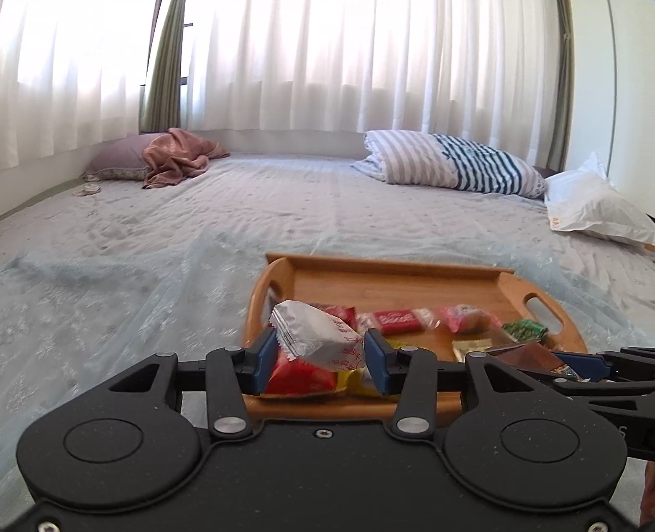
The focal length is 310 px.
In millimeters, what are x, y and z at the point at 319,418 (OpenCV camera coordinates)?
(-5, 103, 194)

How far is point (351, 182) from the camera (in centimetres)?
105.1

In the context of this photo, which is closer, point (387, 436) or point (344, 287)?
point (387, 436)

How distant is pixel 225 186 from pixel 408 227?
0.55 m

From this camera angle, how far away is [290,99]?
4.743 feet

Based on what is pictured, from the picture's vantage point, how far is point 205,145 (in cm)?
126.4

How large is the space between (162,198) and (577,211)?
1.25 m

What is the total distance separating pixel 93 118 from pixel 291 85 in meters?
0.99

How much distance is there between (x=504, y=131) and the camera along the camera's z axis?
148.5cm

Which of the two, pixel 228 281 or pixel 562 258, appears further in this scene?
pixel 562 258

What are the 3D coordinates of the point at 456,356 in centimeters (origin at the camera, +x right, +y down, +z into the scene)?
(12.3, 8.7, 27.1)

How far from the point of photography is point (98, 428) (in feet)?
0.16

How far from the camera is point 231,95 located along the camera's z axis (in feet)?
4.68

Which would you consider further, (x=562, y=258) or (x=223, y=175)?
(x=223, y=175)

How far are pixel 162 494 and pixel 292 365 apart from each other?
0.18 meters

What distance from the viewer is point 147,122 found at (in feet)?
4.01

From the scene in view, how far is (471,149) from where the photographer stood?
128.6cm

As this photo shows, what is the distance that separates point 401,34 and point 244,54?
0.83m

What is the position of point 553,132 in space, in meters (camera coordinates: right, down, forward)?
(1.427, -0.826, 1.444)

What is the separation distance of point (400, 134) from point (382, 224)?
82.0cm

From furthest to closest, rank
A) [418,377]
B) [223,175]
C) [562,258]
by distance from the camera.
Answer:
[223,175], [562,258], [418,377]

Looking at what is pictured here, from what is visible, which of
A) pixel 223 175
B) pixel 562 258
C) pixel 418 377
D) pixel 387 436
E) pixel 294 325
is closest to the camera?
pixel 387 436

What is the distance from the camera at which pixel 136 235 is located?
49.2cm
